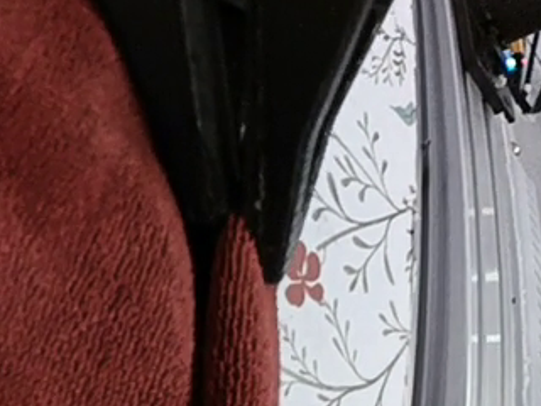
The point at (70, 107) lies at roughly 8.3 cm from the camera.
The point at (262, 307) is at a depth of 9.9 cm.
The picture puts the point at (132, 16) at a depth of 8.6 cm.
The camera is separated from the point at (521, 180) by 36.7 cm.
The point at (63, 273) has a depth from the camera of 8.0 cm.
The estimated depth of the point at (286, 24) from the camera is 8.2 cm.
